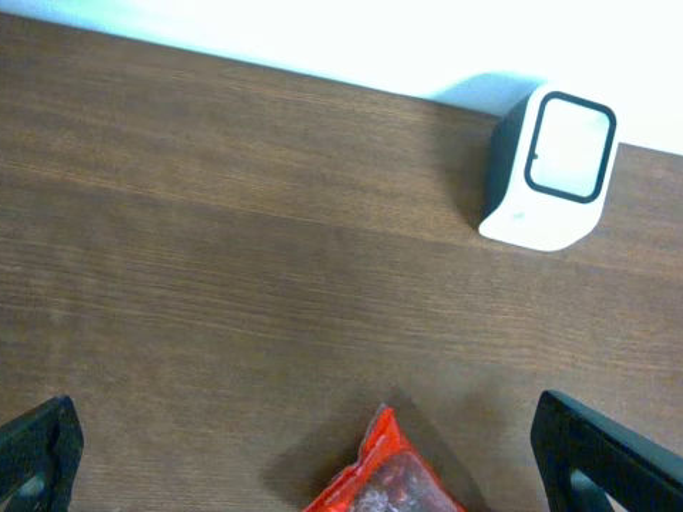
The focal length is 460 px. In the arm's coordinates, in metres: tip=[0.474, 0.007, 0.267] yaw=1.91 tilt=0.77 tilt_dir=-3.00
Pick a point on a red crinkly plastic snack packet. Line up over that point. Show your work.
Red crinkly plastic snack packet: at (389, 484)
Where the gripper would land: (240, 405)
Gap right in the image ≈ 0.106 m
Gap up in the image ≈ -0.053 m
Image right, in the arm's axes = (cos(yaw), sin(yaw)) = (cos(1.91), sin(1.91)) = (-0.333, 0.943)
Image up, in the arm's axes = (-sin(yaw), cos(yaw)) = (-0.943, -0.333)
Move = gap right × image right + gap up × image up = 0.106 × (-0.333, 0.943) + (-0.053) × (-0.943, -0.333) = (0.015, 0.118) m
Goal = tip + move = (0.474, 0.007) + (0.015, 0.118) = (0.489, 0.125) m
Length of the move = √(0.015² + 0.118²) = 0.119 m
Lined up before moving (within 0.02 m)? 0.119 ≥ 0.02, so no
